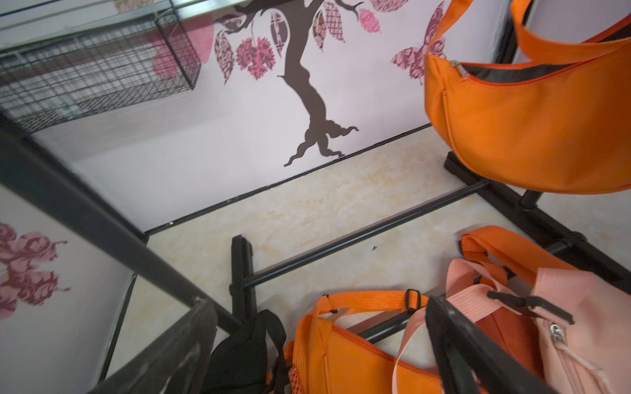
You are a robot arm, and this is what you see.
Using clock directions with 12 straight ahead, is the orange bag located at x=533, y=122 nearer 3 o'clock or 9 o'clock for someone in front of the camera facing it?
9 o'clock
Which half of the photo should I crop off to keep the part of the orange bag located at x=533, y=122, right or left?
left
